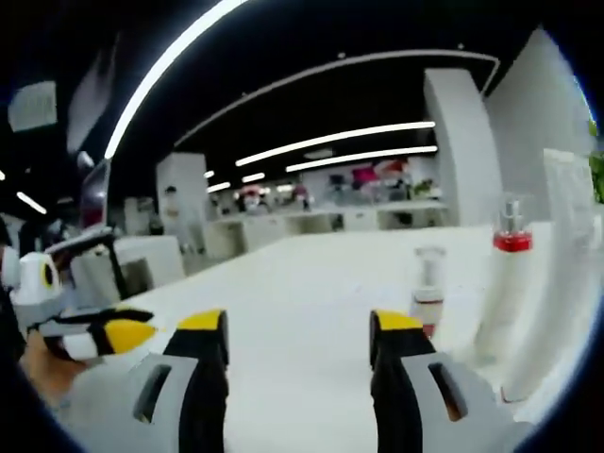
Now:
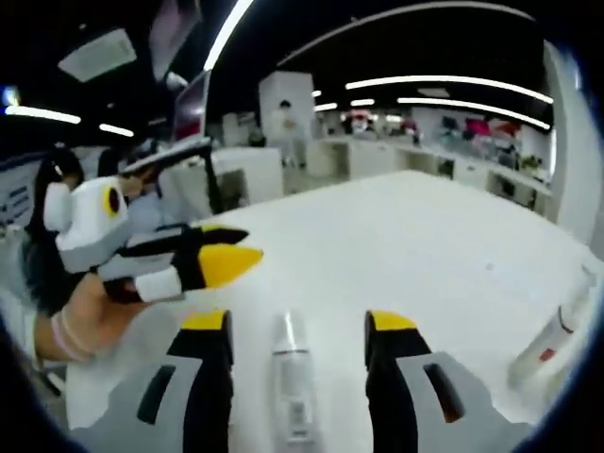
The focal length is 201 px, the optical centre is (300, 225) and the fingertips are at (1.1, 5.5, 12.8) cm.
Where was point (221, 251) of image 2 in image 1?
[124, 325]
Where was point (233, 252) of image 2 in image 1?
[133, 326]
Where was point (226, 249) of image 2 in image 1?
[127, 323]
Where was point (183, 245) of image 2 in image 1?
[97, 318]
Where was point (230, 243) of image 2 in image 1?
[136, 320]
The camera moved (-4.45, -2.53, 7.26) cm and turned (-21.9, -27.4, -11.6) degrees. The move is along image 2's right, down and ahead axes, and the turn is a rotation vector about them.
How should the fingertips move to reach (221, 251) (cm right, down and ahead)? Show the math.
In image 1: (124, 325)
Lens distortion: too large to triangulate
Depth by eye ≈ 13.3 cm
Right of the camera ≈ -5.6 cm
Down from the camera ≈ 1.9 cm
Offset = (right, down, depth) − fingertips = (-5.6, 1.9, 13.3) − (1.1, 5.5, 12.8) = (-6.7, -3.6, 0.5) cm
Between the fingers? no
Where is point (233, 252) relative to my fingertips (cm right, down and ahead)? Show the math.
In image 1: (133, 326)
Lens distortion: too large to triangulate
Depth by eye ≈ 13.6 cm
Right of the camera ≈ -4.7 cm
Down from the camera ≈ 1.9 cm
Offset = (right, down, depth) − fingertips = (-4.7, 1.9, 13.6) − (1.1, 5.5, 12.8) = (-5.8, -3.6, 0.8) cm
Between the fingers? no
